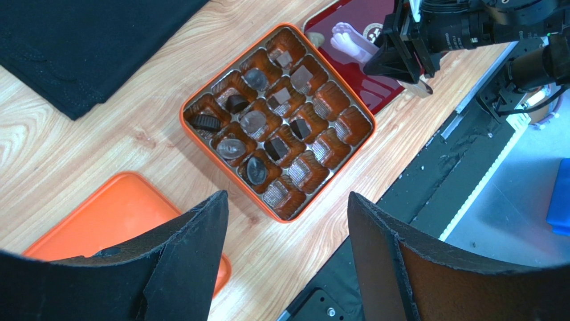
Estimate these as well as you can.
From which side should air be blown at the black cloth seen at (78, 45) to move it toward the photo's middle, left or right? left
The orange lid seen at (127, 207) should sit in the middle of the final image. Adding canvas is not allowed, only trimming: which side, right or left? right
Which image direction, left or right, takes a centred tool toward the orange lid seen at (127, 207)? left
